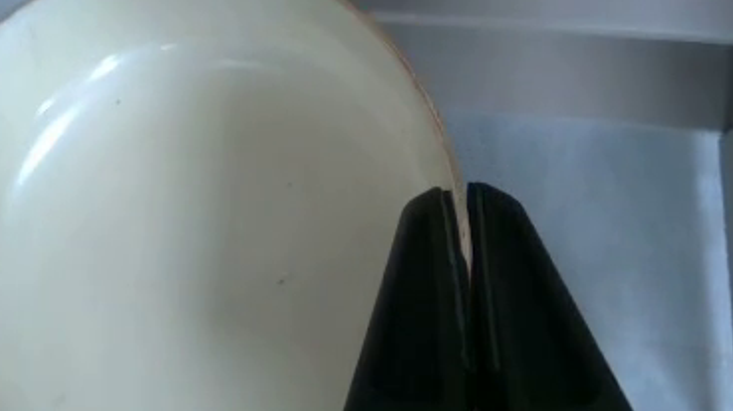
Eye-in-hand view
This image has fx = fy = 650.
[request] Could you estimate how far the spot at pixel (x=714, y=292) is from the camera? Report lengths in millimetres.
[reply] 742 mm
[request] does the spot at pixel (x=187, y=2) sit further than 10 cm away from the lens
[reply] Yep
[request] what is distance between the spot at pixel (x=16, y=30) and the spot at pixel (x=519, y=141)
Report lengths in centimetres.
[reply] 71.5 cm
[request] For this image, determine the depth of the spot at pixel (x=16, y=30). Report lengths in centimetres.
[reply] 16.4 cm
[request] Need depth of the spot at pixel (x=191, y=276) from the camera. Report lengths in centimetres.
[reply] 17.3 cm
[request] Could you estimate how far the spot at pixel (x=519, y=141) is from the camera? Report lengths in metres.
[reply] 0.822 m
